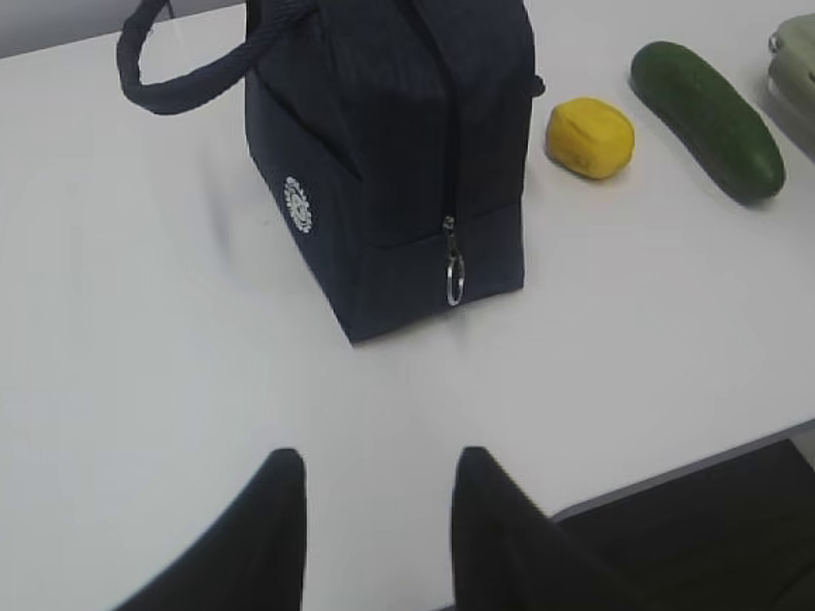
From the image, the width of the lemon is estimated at 6.9cm.
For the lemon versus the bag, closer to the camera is the bag.
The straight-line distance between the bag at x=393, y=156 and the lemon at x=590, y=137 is 22.4cm.
